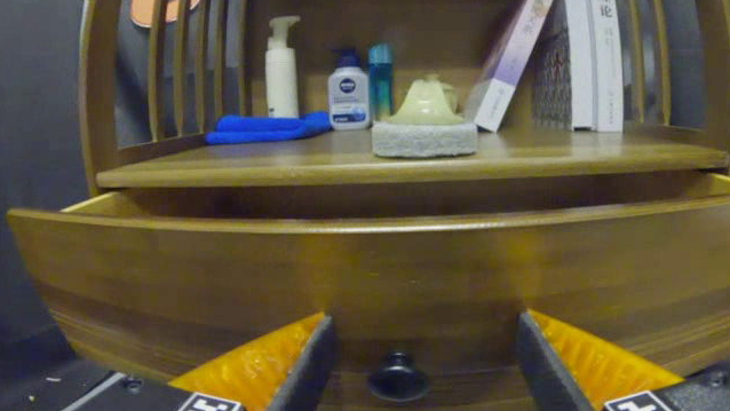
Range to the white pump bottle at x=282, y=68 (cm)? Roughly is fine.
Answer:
47
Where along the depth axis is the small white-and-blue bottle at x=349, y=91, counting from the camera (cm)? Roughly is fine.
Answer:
51
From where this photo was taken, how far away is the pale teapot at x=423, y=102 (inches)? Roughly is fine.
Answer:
9
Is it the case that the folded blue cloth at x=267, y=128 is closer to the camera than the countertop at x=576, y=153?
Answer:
no
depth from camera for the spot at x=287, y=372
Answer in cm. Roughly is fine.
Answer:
10
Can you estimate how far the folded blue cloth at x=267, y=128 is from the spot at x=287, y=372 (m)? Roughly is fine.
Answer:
0.38
